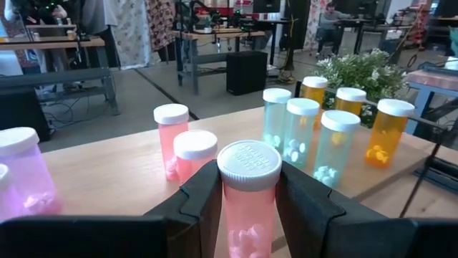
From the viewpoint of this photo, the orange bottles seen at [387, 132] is 21 cm away.
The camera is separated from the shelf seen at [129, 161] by 23 cm.
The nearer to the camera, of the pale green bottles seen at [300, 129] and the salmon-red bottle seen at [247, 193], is the salmon-red bottle.
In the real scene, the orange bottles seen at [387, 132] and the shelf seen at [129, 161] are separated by 24 cm, point to point.
